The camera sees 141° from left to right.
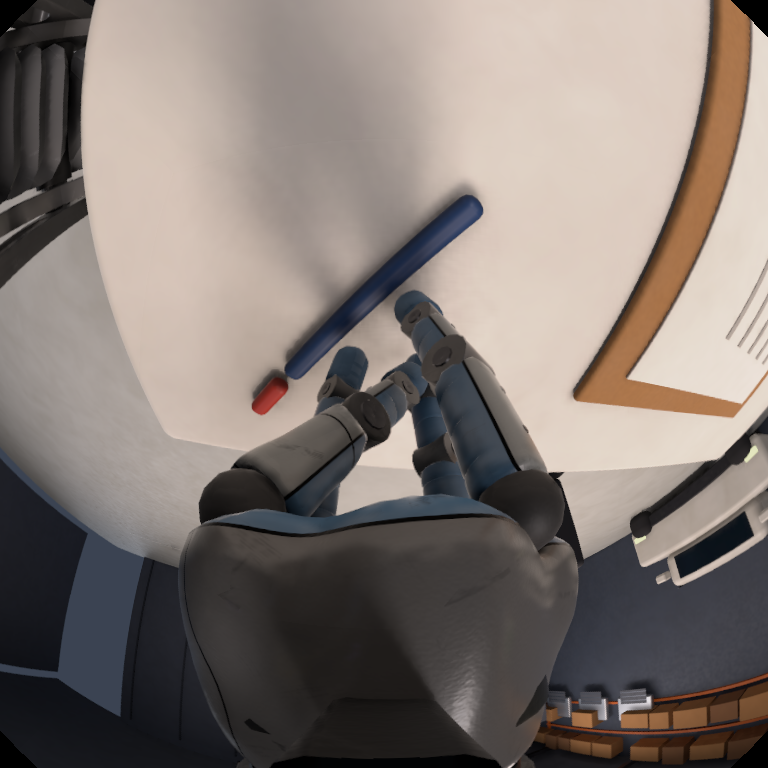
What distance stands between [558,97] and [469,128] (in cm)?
4.4

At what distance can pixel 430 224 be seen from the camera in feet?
0.369

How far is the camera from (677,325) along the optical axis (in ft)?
0.439

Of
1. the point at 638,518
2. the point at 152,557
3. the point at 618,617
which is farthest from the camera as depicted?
the point at 152,557

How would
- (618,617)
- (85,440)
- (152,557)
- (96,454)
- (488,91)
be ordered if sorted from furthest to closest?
(152,557) → (618,617) → (96,454) → (85,440) → (488,91)

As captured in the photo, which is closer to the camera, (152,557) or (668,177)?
(668,177)

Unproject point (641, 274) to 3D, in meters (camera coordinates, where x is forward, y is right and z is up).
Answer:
(0.125, 0.144, 0.061)

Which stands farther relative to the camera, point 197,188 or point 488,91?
point 197,188

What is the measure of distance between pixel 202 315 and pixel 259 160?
3.41 inches

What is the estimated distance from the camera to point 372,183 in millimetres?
106

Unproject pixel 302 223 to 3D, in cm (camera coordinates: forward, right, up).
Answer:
(11.6, -3.4, 6.8)

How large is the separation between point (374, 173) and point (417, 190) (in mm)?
18

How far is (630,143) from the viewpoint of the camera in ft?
0.258

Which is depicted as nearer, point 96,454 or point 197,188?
point 197,188

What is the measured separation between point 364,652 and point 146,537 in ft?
18.449

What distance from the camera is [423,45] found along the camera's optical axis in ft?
0.210

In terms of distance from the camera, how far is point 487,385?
6.4cm

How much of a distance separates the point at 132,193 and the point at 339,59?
10.9 cm

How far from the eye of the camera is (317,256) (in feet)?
0.418

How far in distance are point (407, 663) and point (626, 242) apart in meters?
0.183

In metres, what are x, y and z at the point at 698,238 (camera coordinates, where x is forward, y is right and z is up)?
(0.096, 0.175, 0.081)

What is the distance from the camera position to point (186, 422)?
0.685 feet

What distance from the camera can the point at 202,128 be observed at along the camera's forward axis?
8.1 centimetres
